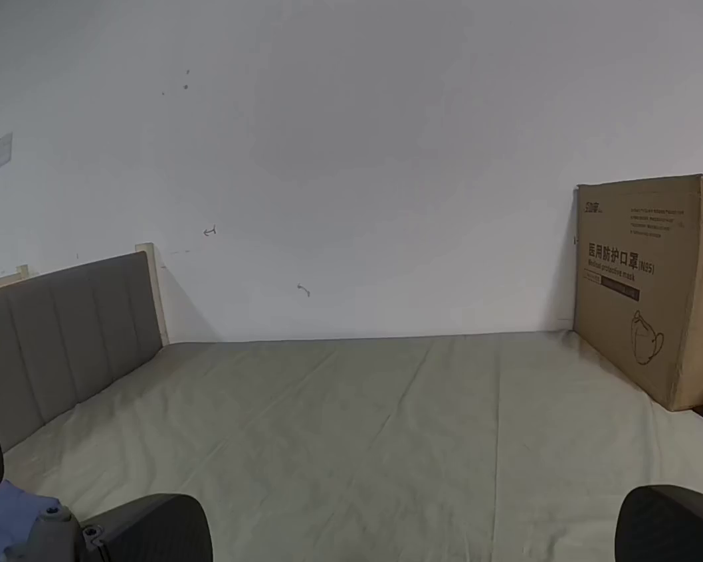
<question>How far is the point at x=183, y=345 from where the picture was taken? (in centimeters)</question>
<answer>133.3</answer>
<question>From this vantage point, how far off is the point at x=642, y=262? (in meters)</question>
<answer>0.708</answer>
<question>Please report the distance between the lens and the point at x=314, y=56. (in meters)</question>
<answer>1.133</answer>
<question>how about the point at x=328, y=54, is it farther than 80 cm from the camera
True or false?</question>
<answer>true</answer>
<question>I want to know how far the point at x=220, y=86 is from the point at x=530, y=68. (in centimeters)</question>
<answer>105.1</answer>
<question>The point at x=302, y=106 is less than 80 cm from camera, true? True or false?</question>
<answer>false</answer>
